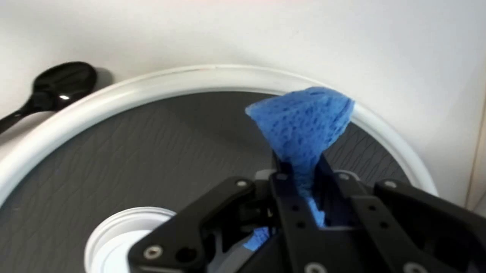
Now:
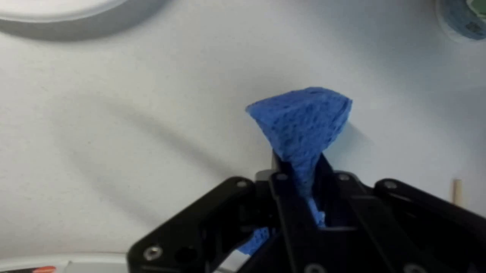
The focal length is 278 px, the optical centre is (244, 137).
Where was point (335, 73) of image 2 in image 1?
out of view
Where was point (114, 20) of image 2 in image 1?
out of view
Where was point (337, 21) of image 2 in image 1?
out of view
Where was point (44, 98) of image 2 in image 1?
out of view
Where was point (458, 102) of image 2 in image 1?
out of view
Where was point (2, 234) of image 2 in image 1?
[164, 56]
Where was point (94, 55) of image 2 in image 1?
out of view
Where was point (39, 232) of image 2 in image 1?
[187, 55]
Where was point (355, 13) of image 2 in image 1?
out of view
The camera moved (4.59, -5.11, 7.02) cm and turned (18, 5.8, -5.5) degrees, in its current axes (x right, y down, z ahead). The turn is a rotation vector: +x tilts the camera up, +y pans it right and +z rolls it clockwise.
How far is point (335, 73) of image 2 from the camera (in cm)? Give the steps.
Same point in image 1: out of view, so can't triangulate
Depth by eye ≈ 19.4 cm
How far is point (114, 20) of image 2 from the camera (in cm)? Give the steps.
Same point in image 1: out of view, so can't triangulate
Depth by eye ≈ 15.4 cm
